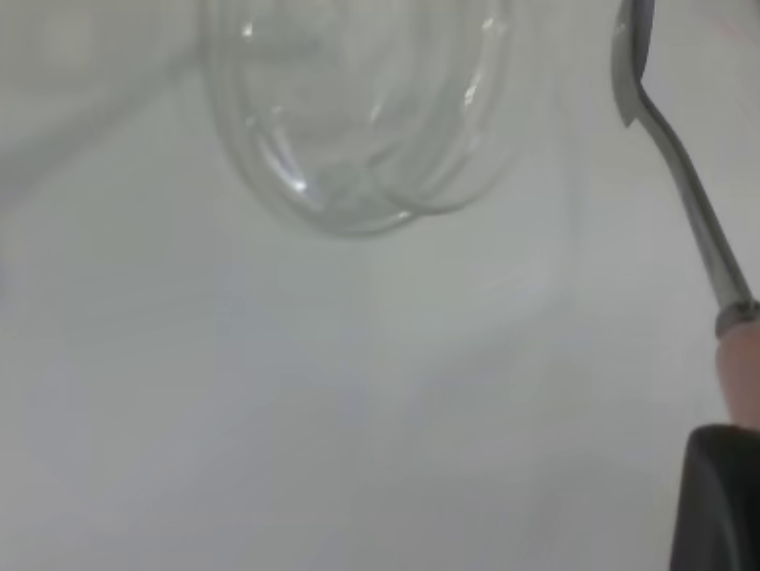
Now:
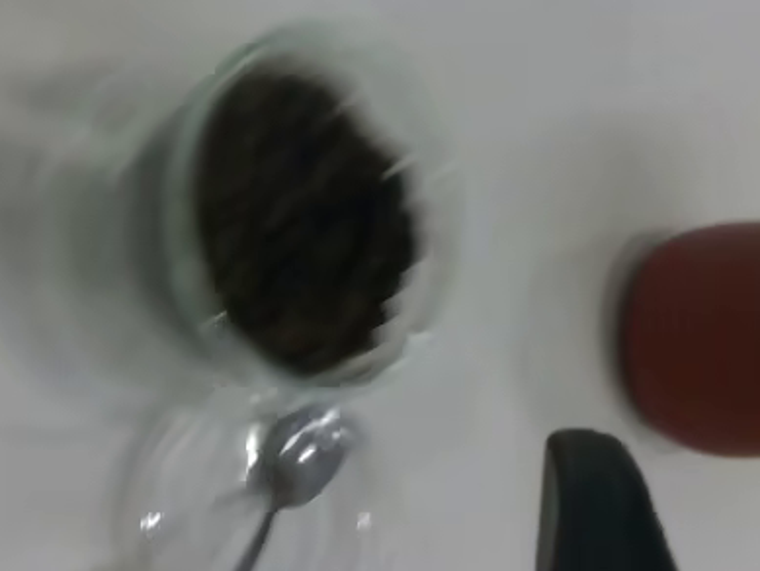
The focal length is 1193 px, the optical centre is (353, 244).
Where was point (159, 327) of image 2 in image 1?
out of view
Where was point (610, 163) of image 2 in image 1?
out of view
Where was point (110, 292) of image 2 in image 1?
out of view
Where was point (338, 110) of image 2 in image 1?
out of view
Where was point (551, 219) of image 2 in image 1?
out of view
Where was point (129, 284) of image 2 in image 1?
out of view
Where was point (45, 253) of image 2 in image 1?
out of view
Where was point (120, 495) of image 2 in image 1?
out of view
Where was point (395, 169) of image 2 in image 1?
out of view
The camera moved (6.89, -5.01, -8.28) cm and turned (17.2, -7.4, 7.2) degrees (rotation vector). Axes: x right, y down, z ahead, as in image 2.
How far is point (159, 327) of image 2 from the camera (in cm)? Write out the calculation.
Same point in image 1: out of view, so can't triangulate
Estimated depth ≈ 34.4 cm
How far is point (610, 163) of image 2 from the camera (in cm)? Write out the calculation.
Same point in image 1: out of view, so can't triangulate
Estimated depth ≈ 49.2 cm
